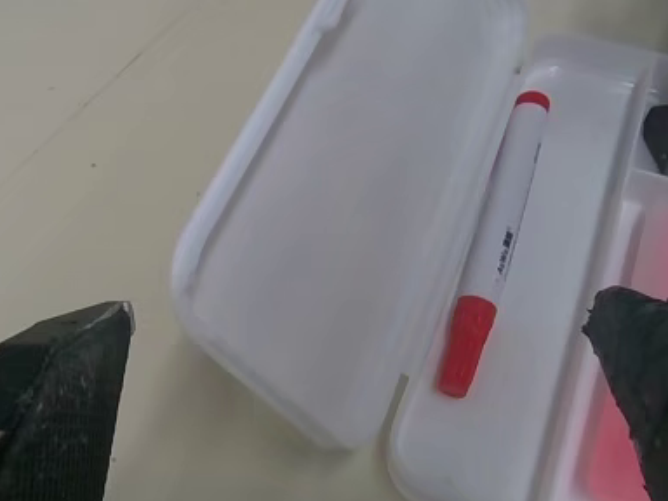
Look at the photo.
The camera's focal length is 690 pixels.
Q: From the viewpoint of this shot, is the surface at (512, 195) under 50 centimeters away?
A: Yes
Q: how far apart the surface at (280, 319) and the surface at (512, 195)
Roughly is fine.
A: Roughly 11 centimeters in a straight line.
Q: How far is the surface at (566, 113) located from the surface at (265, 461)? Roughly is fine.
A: Roughly 18 centimeters in a straight line.
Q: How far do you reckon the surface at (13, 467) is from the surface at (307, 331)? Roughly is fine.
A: I'd say 13 centimeters.
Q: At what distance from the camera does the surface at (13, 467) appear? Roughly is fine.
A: The depth is 6 centimeters.
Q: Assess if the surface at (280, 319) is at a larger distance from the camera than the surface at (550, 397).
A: No
